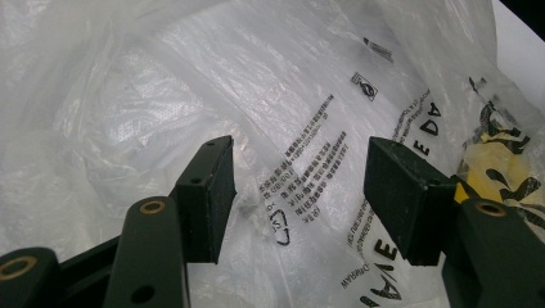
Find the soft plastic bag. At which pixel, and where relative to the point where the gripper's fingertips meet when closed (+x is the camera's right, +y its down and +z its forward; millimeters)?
[192,77], offset (-54, -44, 40)

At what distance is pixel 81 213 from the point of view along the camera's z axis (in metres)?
0.108

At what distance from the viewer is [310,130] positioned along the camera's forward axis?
0.167 metres

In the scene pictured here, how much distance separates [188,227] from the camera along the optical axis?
0.074 meters

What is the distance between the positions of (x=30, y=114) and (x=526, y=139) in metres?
0.248

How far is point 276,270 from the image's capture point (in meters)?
0.126

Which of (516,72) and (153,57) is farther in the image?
(516,72)

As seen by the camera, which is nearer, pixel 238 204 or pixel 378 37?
pixel 238 204

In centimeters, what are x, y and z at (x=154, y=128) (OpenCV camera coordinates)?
(-5.6, -1.2, 13.2)

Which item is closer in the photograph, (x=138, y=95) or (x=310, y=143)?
(x=138, y=95)

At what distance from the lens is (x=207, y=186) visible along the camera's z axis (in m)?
0.073

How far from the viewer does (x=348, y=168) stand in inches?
6.55

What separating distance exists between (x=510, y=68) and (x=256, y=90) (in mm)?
322

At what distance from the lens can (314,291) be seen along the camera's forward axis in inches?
4.99

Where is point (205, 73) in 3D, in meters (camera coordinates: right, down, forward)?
(-0.038, -0.045, 0.156)

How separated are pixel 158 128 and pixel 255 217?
0.062 meters

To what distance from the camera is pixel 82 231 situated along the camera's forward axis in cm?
10.6

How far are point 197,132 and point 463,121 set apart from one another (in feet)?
0.559
